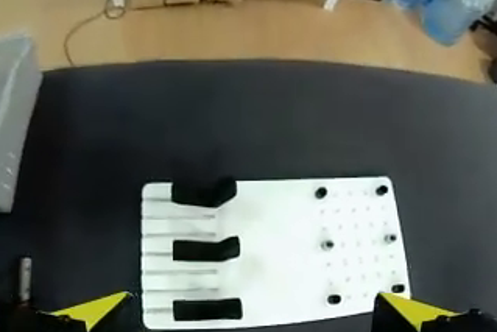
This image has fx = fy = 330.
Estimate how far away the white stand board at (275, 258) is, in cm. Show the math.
True size ≈ 15.7 cm
Edge pixels: (273, 181), (277, 325)
Apparent size = sqrt((277 - 273)^2 + (325 - 181)^2) = 144 px
Distance from the camera = focal length * true size / apparent size = 330 * 15.7 / 144 = 36.0 cm
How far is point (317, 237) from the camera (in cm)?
35.6
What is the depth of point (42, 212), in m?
0.327
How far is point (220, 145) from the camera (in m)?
0.388
